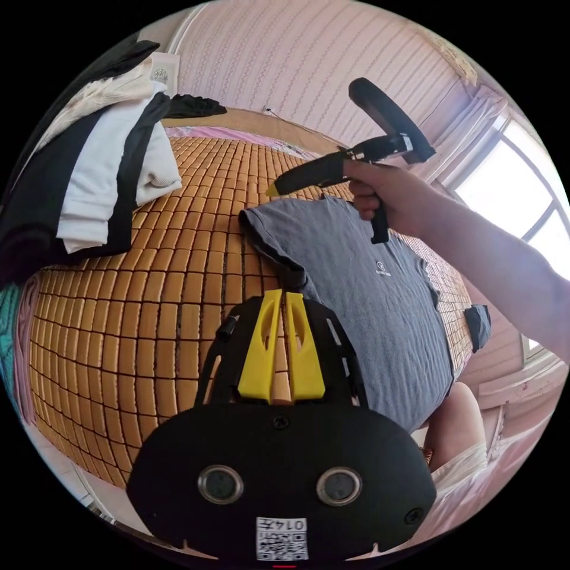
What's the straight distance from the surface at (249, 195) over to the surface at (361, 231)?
32.5 cm
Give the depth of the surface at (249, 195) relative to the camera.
33.1 cm
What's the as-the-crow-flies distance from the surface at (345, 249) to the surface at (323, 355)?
33.4 cm
